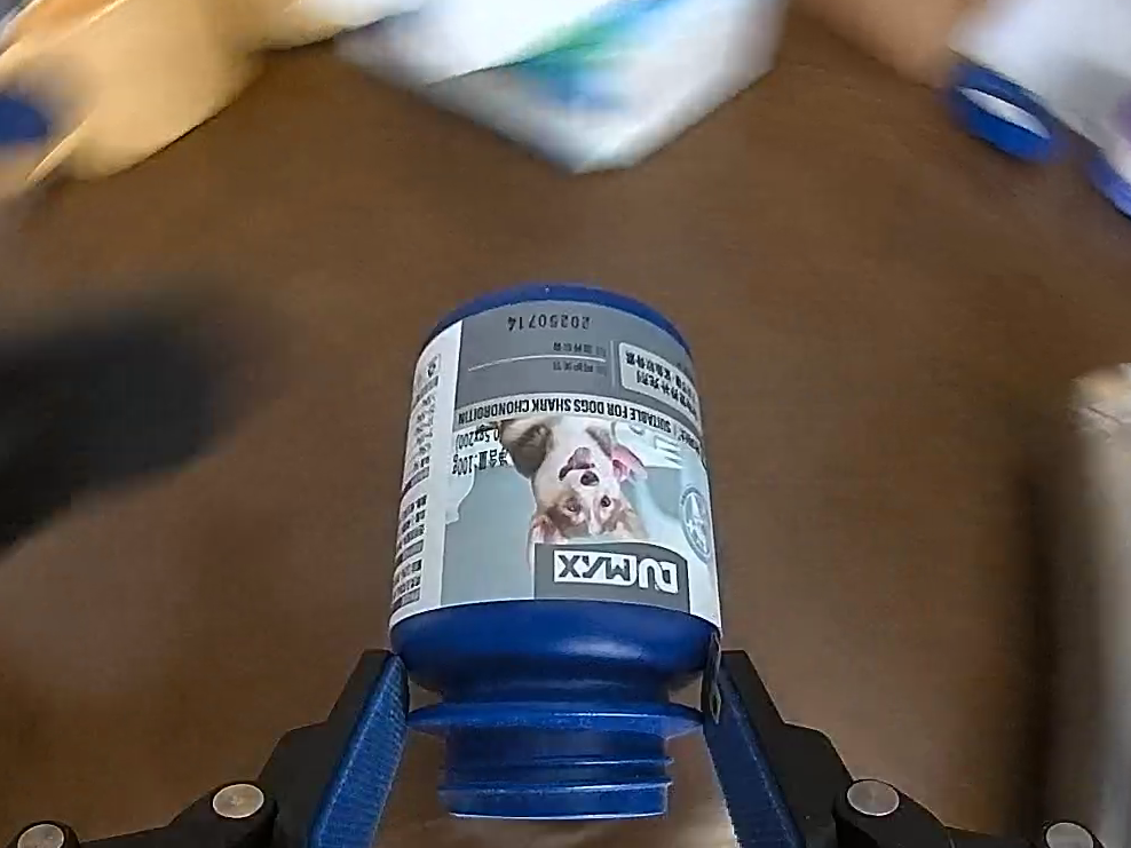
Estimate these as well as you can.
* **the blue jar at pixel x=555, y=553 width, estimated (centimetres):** 5.3
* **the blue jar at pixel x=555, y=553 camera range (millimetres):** 104
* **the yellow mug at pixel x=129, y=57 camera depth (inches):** 8.0
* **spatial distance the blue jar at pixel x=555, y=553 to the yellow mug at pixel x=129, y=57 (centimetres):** 26.3
